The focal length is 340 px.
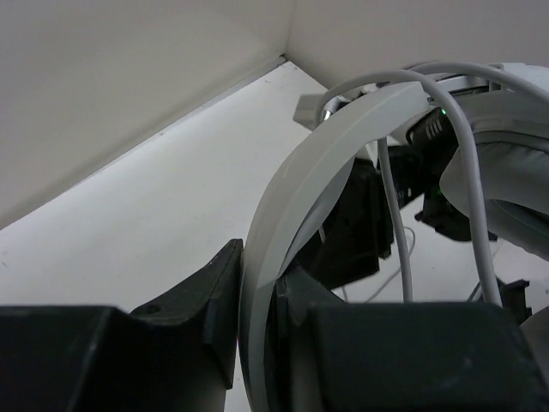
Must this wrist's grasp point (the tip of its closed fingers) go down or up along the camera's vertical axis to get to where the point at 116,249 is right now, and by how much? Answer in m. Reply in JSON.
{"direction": "down", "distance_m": 0.054}

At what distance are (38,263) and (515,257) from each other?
938 mm

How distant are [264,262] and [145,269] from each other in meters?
0.563

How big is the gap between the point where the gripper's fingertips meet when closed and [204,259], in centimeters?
49.4

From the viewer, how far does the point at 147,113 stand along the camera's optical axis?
69.7 cm

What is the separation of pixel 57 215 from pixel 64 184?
65 mm

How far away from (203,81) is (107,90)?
9.36 inches

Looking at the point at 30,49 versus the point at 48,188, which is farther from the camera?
the point at 48,188

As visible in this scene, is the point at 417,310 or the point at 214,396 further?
the point at 214,396

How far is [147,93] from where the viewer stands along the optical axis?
66.4 centimetres

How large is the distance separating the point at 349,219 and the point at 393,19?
2.023 ft

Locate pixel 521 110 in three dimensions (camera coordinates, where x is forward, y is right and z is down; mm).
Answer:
(121, 90, -37)

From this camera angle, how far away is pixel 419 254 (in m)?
0.690

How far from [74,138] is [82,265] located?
22.8cm

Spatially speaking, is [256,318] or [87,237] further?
[87,237]

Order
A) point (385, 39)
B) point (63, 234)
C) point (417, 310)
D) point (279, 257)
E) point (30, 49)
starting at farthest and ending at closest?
point (385, 39) → point (63, 234) → point (30, 49) → point (279, 257) → point (417, 310)

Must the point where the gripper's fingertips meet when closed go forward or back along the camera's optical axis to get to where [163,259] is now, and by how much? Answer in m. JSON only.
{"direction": "forward", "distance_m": 0.461}

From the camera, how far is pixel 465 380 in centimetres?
2.9

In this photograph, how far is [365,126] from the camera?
9.0 cm

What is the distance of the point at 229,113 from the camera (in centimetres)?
80.0

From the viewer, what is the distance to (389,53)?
2.493ft

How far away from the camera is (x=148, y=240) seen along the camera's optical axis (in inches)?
24.49

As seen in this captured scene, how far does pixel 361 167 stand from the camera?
0.914ft

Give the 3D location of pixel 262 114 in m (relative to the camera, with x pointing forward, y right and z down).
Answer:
(0.813, -0.035, -0.233)

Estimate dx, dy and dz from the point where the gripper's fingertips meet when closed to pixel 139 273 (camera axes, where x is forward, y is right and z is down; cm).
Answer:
(44.2, -23.7, 9.4)

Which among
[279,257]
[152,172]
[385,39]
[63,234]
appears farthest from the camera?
[385,39]

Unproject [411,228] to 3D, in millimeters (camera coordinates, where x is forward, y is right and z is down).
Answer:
(717, 289, 38)
